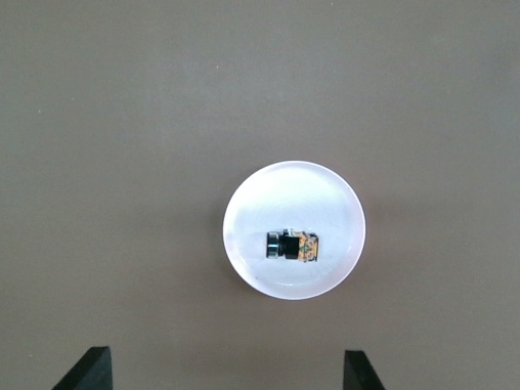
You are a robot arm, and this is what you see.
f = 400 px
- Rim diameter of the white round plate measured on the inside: 171 mm
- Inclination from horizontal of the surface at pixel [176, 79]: 0 deg
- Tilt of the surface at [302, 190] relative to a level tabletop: 3 deg
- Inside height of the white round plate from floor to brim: 10 mm
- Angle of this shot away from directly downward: 7 deg
